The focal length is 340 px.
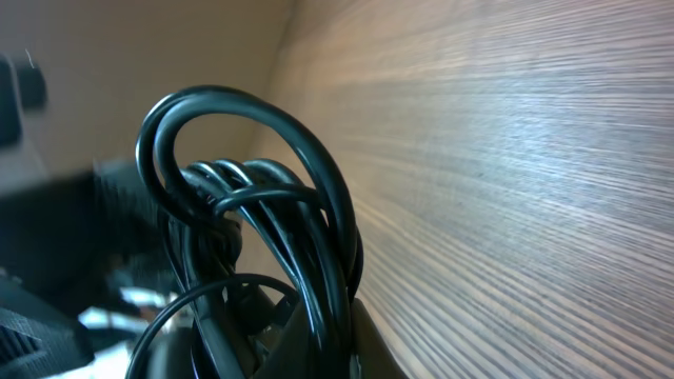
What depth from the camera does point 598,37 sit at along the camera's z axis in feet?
0.642

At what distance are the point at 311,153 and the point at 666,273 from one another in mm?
171

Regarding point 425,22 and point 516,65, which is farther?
point 425,22

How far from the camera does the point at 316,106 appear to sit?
0.543 meters

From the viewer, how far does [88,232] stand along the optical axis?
6.70 inches

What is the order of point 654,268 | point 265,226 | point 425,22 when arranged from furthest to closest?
point 425,22 → point 654,268 → point 265,226

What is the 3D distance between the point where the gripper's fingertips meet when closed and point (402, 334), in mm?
205

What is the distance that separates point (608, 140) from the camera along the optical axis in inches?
7.05

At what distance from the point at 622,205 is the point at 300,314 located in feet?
0.576

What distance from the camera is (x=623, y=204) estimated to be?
0.547ft

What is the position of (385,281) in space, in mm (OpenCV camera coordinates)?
(47, 83, 306)

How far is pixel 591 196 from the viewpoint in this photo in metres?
0.180

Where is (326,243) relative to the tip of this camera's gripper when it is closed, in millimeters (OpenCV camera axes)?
(-1, -21, -12)

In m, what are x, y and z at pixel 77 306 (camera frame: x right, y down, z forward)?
(-0.123, 0.057, 0.162)

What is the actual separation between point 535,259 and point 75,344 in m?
0.217

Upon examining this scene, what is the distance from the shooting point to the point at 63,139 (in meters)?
0.731

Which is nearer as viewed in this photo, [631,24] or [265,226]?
[265,226]

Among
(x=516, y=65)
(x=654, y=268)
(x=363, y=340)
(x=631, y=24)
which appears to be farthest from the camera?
(x=516, y=65)

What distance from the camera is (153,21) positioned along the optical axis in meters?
0.747

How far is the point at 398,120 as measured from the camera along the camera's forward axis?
0.345 m

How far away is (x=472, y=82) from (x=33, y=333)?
29.2 cm

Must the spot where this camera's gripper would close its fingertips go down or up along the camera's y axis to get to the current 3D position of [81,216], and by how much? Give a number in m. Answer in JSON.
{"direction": "up", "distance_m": 0.021}

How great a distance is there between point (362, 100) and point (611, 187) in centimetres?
29.0

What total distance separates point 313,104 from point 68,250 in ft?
1.444

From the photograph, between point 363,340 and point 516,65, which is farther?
point 516,65

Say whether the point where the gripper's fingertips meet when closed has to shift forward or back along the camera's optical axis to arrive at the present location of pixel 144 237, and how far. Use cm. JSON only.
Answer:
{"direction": "forward", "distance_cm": 8.0}

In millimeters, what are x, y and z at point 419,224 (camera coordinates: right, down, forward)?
(72, 30, 286)
